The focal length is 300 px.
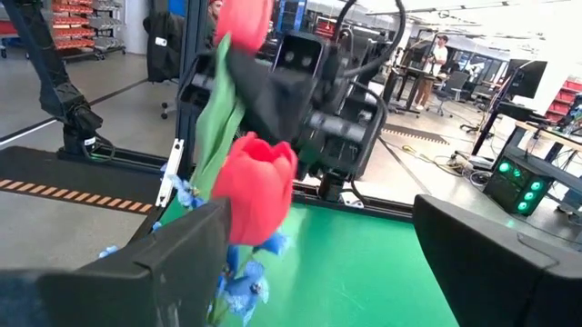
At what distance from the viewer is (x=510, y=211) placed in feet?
9.925

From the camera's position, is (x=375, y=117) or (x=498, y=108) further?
(x=498, y=108)

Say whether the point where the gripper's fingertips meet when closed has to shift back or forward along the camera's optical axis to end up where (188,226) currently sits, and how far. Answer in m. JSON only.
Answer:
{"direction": "back", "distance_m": 0.032}

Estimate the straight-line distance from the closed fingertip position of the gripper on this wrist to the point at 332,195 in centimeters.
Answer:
65.4

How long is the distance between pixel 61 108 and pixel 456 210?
0.755 metres

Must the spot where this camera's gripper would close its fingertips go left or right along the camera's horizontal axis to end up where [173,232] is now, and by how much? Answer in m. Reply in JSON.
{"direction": "left", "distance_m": 0.040}

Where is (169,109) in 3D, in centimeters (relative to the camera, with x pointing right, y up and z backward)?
(-140.0, 60.7, -341.6)

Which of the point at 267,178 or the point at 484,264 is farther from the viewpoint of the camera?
the point at 267,178

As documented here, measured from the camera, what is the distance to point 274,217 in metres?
0.126

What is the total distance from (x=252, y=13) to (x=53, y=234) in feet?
6.214

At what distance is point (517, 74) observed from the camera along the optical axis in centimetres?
331.9

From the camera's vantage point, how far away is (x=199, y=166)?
19.6 cm

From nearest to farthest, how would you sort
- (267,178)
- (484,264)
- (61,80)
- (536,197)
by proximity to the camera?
(484,264) < (267,178) < (61,80) < (536,197)

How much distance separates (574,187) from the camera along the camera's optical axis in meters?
2.638

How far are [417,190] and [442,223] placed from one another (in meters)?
3.293

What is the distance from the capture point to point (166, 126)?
9.946 feet

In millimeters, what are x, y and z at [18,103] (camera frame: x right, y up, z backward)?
(-2589, 558, -2787)

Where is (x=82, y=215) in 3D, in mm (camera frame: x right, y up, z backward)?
(-1212, -316, -1704)

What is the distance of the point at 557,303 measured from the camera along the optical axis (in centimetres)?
5.5

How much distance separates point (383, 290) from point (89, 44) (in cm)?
549.2

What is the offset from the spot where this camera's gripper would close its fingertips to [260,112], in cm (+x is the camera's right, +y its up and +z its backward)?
(-3.1, 5.3, -9.4)

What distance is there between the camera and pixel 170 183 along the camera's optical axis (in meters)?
0.617

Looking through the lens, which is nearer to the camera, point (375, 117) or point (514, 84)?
point (375, 117)

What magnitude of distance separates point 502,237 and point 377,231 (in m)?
0.673

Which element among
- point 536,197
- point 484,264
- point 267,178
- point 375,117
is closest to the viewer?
point 484,264

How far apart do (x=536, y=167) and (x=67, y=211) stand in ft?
13.180

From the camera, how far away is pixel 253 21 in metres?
0.174
